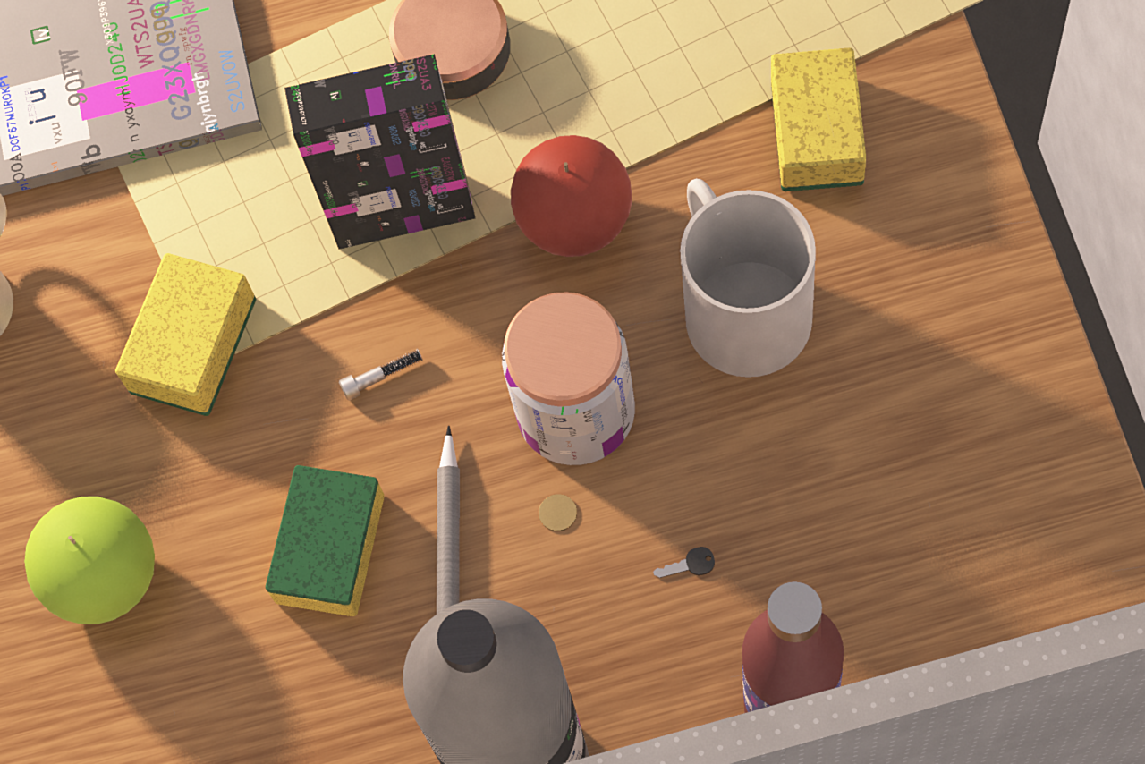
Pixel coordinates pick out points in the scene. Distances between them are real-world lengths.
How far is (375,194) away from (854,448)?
1.202 ft

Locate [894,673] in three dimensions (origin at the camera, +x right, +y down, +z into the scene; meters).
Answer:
(0.144, 0.130, 1.059)

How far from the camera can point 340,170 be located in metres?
1.568

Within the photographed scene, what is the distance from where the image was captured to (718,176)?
1.676 m

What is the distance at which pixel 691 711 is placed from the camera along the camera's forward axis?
153.6 centimetres

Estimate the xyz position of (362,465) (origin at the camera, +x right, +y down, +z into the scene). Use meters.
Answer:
(-0.143, 0.057, 1.616)

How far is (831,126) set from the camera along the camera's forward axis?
5.367 feet

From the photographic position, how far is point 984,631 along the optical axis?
1541mm

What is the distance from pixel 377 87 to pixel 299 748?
0.431m

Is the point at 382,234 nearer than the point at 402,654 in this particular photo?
No

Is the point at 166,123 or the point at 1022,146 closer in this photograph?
the point at 166,123

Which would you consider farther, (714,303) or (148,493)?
(148,493)

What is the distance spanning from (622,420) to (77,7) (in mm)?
529

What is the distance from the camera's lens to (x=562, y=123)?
5.570 feet

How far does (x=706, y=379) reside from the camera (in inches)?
63.78

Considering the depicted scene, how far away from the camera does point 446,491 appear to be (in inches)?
62.54

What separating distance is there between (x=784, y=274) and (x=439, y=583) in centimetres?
32.1
